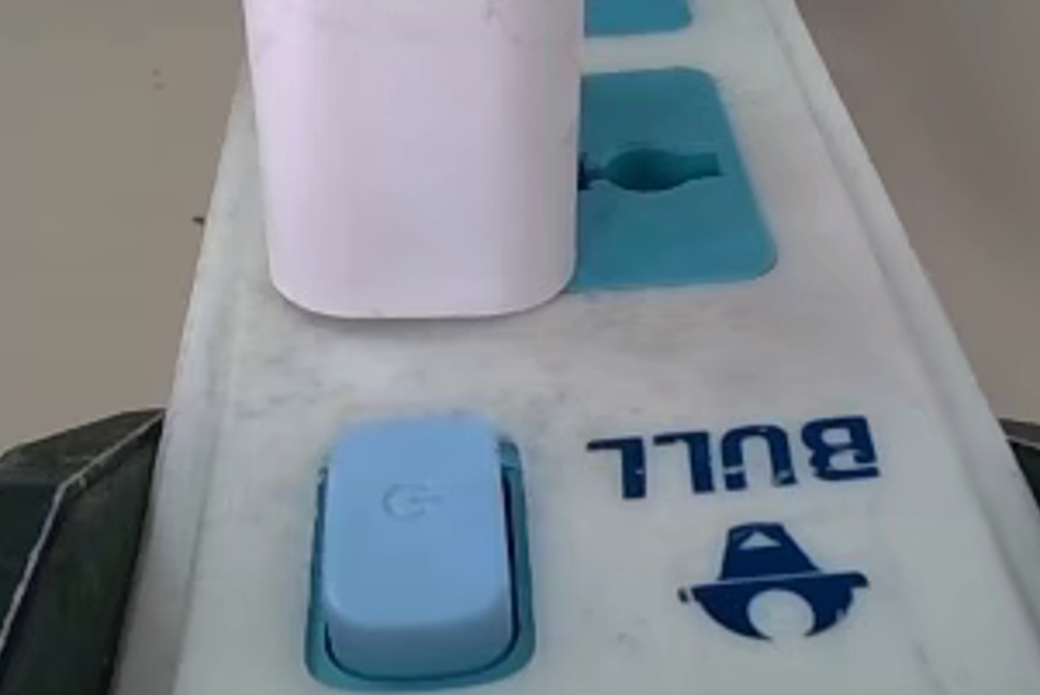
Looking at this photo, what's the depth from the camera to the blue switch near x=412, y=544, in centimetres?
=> 7.7
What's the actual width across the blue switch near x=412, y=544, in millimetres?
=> 11
